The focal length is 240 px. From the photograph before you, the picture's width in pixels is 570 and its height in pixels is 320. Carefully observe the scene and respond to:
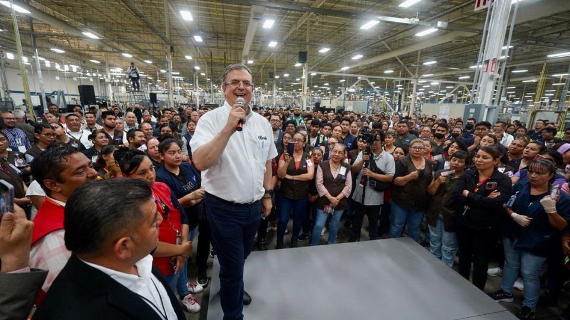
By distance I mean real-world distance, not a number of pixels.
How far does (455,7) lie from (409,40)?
4810 millimetres

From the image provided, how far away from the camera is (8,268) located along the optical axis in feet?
2.62

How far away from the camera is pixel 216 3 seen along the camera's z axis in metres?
8.12

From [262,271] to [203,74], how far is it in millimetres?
28164

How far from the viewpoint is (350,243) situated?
2863 mm

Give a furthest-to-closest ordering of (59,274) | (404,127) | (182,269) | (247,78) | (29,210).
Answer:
(404,127), (29,210), (182,269), (247,78), (59,274)

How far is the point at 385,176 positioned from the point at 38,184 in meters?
3.40

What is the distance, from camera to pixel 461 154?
2.71 meters

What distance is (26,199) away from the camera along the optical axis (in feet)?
7.54

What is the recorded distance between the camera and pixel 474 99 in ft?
15.9

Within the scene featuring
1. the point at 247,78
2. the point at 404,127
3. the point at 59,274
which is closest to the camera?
the point at 59,274

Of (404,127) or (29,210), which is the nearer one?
(29,210)

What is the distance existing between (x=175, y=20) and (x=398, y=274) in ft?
43.7

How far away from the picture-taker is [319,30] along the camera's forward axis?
1188 cm

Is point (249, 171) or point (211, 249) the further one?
point (211, 249)

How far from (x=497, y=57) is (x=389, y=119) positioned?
5.57 metres

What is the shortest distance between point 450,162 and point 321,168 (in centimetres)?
149

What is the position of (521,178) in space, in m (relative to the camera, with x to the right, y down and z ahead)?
(2.72, 0.21, 2.79)

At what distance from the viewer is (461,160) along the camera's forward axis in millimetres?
2703

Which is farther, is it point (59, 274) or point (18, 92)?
point (18, 92)

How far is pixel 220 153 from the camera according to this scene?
127 centimetres

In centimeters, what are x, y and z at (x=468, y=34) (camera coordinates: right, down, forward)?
(659, -452, 871)

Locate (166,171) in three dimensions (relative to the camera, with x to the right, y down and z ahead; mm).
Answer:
(-1105, 108, 2258)
